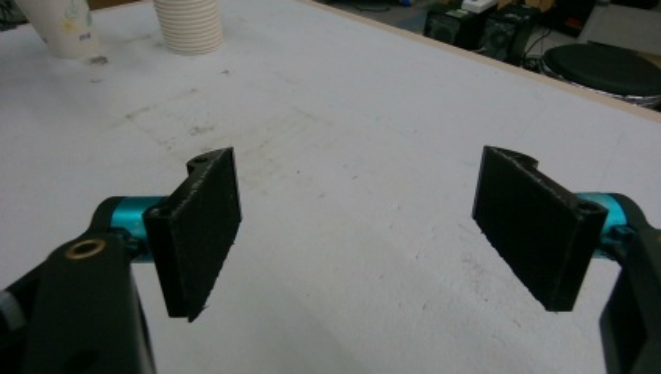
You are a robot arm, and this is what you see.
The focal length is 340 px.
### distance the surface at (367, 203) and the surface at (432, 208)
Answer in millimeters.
47

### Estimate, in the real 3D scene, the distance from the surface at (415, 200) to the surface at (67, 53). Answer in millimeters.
433

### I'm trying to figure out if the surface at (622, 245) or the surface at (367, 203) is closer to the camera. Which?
surface at (622, 245)

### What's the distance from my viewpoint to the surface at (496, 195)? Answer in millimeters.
101

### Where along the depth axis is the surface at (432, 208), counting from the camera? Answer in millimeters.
243

